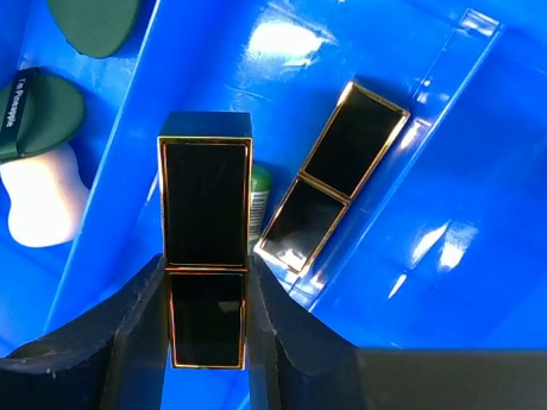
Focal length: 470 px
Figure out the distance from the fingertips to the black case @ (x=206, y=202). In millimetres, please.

39 mm in a straight line.

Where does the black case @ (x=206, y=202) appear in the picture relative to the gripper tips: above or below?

The black case @ (x=206, y=202) appears above the gripper tips in the picture.

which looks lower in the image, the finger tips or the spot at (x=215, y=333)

The spot at (x=215, y=333) is lower in the image.

